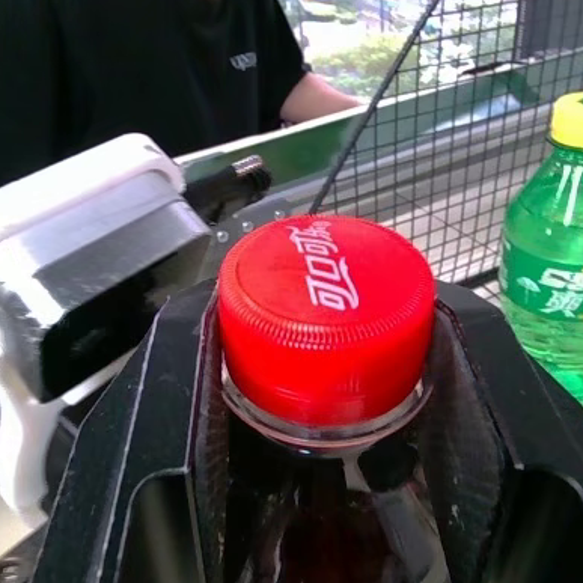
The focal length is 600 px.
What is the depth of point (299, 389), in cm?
7.5
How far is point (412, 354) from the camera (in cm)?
7.4
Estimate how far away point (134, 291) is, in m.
0.106
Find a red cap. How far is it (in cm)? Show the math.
Pixel: (326, 308)
Opposite edges: (220, 321), (433, 321)
Span in pixels = 433 - 220 = 213 px
Physical span ≈ 2.7 cm
Distance from the camera = focal length * physical span / span in pixels = 600 * 2.7 / 213 = 7.6 cm
